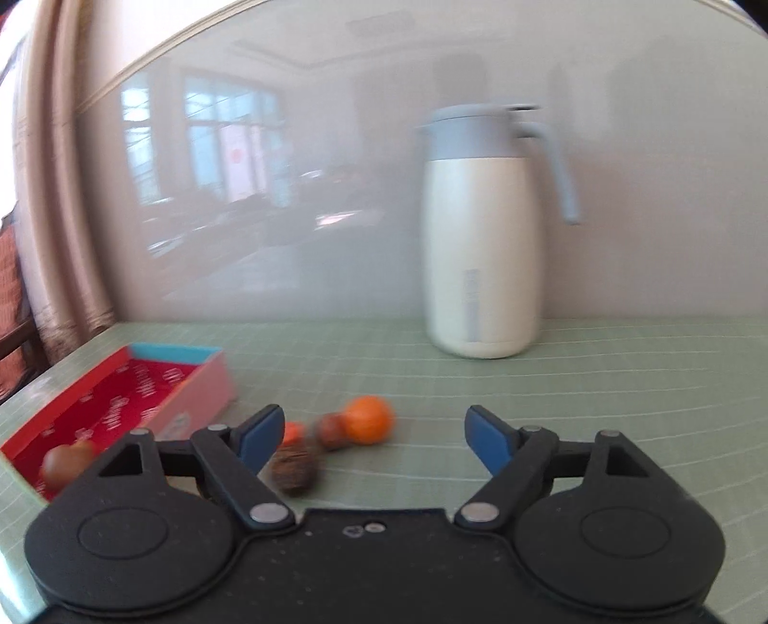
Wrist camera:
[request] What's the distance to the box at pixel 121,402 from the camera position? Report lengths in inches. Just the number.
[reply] 14
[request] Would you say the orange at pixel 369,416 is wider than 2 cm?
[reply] Yes.
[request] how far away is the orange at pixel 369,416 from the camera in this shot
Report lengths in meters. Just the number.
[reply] 0.27
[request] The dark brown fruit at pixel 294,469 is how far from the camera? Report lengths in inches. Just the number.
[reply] 9
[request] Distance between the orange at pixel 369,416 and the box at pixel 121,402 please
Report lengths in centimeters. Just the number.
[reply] 33
